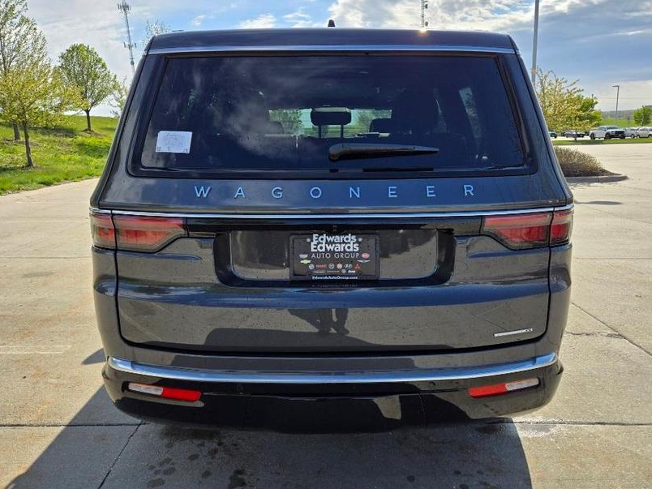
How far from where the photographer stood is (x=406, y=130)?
213cm

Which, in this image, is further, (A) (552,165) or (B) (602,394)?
(B) (602,394)

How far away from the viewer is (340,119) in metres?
2.51

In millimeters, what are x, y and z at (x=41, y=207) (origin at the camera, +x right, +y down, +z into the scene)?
(-6505, -857, 12279)

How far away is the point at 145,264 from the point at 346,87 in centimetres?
109

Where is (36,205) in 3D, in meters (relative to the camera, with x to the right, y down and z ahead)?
(-6.81, -0.92, 12.60)

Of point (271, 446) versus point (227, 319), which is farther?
point (271, 446)

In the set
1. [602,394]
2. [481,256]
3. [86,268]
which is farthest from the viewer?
[86,268]

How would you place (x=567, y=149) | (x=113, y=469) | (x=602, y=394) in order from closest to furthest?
(x=113, y=469), (x=602, y=394), (x=567, y=149)

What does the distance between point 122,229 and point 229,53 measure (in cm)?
82

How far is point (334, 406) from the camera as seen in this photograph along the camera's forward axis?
2045 mm

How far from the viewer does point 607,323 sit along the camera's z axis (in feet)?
14.8

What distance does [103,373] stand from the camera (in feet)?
7.56

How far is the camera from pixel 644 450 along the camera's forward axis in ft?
9.04

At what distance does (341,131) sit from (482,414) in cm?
139

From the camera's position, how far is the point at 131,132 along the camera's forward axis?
2135 mm

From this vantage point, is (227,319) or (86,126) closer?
(227,319)

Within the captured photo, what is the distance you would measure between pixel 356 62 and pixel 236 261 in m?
0.95

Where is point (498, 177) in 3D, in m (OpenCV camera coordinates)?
(0.66, -0.26, 2.03)

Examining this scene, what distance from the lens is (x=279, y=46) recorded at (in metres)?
2.16

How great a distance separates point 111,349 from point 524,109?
194 centimetres

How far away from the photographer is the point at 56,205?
1249 cm

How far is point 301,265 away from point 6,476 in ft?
6.28
